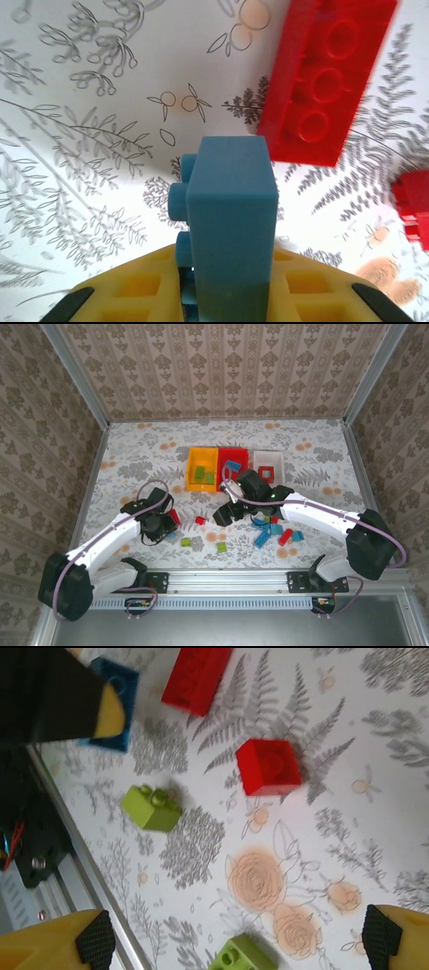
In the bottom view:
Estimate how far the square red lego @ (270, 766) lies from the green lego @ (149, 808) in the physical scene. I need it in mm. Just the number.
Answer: 93
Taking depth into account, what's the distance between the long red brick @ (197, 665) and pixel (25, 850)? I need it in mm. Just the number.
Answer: 257
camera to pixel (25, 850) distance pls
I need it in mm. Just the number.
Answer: 354
